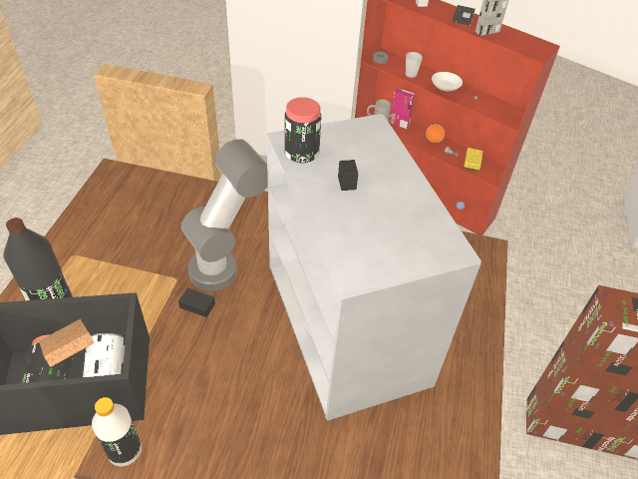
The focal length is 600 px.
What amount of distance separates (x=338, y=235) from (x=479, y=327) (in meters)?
0.579

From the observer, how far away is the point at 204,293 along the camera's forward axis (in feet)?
4.744

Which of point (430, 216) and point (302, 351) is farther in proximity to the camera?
point (302, 351)

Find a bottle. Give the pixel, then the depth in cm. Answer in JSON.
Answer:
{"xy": [34, 263], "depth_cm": 122.4}

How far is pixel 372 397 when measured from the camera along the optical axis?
1.265 metres

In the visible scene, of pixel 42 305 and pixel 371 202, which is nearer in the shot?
pixel 371 202

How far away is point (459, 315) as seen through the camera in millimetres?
1130

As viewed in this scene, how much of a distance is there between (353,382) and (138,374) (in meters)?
0.433

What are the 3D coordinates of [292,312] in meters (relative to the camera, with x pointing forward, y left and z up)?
(1.443, 0.063, -0.175)

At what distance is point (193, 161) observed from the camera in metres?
2.610

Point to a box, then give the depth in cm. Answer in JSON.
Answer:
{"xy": [196, 302], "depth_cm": 142.8}

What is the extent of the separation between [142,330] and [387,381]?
531 millimetres

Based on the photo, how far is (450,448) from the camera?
48.89 inches

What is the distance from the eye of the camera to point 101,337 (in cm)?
121.6

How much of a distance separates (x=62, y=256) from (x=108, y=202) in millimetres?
210

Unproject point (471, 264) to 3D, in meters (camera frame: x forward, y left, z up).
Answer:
(1.015, -0.259, -0.043)

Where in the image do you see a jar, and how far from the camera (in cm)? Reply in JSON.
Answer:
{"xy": [302, 130], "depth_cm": 110.5}

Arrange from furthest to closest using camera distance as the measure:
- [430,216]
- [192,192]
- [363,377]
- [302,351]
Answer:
[192,192]
[302,351]
[363,377]
[430,216]

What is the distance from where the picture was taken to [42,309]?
124.9 centimetres

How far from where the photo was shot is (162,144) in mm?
2581
